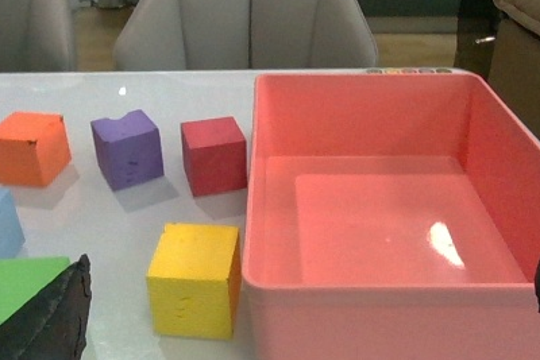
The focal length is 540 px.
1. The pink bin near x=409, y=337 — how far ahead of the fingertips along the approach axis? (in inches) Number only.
6.1
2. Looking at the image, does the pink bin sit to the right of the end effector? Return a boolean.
True
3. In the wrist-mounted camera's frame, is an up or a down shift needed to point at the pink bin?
down
